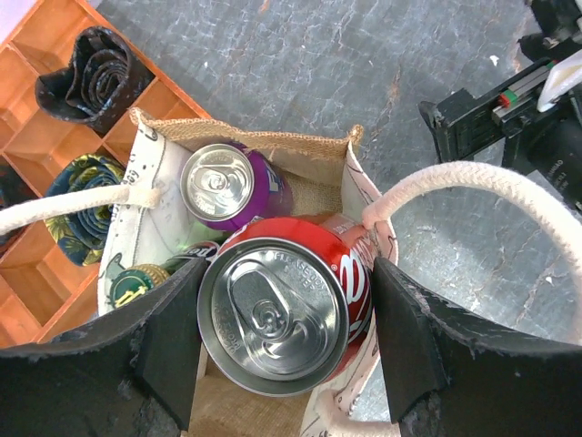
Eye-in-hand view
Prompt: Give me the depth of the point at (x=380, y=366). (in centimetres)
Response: 32.1

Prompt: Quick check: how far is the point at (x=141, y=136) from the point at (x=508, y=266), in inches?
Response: 12.2

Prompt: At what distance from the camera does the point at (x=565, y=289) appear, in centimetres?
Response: 30.1

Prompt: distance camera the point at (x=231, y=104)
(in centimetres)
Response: 37.2

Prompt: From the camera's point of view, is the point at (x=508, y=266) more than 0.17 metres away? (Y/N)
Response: Y

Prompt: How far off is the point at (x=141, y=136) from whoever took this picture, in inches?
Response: 8.2

